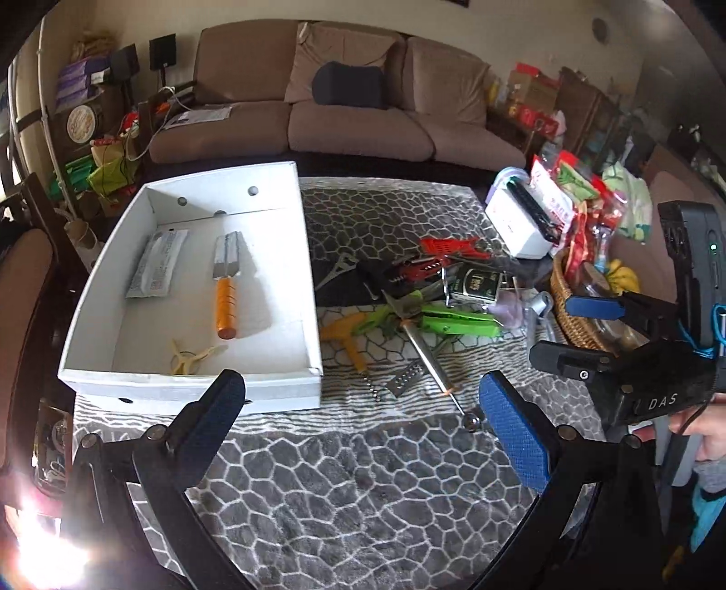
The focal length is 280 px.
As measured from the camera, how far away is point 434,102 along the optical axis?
1314 millimetres

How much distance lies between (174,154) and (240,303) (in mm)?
926

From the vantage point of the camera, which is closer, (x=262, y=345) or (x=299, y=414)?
(x=299, y=414)

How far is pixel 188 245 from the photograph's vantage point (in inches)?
17.12

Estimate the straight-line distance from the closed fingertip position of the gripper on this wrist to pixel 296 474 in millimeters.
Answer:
216

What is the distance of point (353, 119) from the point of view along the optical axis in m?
1.041

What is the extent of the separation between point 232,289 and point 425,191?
0.538m

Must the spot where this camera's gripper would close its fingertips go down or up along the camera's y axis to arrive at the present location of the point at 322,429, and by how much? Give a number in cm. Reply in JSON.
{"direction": "down", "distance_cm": 12.2}

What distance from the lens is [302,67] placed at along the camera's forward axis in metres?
1.065

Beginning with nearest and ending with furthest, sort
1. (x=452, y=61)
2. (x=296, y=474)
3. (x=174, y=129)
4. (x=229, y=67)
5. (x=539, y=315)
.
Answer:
(x=296, y=474) < (x=539, y=315) < (x=174, y=129) < (x=229, y=67) < (x=452, y=61)

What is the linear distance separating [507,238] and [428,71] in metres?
1.299

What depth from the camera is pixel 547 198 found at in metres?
0.543

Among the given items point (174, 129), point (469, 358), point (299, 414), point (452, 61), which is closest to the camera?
point (299, 414)

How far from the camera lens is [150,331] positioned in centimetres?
31.8

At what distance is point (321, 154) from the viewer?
1023 mm

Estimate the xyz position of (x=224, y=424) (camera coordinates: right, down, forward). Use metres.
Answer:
(-0.050, 0.048, 0.085)

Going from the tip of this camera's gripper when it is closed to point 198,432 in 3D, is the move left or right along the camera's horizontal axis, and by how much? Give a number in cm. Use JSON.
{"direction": "left", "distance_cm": 5.1}

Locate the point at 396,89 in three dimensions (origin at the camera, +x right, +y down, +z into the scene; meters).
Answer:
(0.207, -1.179, 1.304)

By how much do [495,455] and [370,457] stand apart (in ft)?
0.551

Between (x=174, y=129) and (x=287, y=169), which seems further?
(x=174, y=129)

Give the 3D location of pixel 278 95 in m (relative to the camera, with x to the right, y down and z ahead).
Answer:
(-0.438, -1.044, 1.166)

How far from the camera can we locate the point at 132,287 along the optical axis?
0.339m

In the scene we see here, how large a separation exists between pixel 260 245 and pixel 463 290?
34.4 cm

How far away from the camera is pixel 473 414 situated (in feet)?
1.079

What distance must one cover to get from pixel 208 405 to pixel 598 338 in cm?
54.7

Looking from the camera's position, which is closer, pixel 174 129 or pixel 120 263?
pixel 120 263

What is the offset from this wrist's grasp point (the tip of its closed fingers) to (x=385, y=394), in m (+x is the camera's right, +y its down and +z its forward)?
(0.030, 0.092, 0.203)
